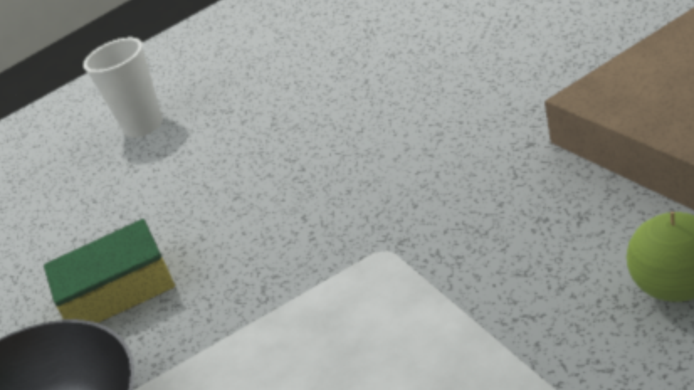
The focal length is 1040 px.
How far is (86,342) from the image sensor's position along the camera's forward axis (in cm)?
80.5

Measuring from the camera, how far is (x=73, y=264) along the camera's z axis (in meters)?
0.89

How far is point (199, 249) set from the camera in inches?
36.72

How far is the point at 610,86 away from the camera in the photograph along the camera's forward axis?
89.5 centimetres

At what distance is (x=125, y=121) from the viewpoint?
3.660ft
